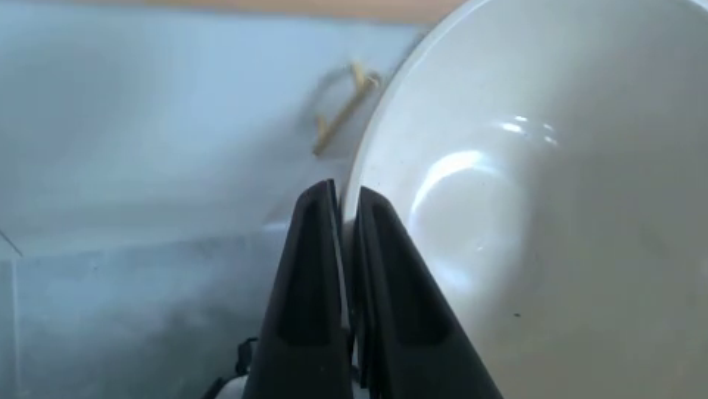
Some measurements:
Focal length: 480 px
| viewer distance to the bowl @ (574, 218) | 18 cm |
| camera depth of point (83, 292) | 82 cm |
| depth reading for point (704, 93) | 15 cm |
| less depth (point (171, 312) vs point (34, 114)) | Point (34, 114) |
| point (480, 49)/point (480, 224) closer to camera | Point (480, 49) |
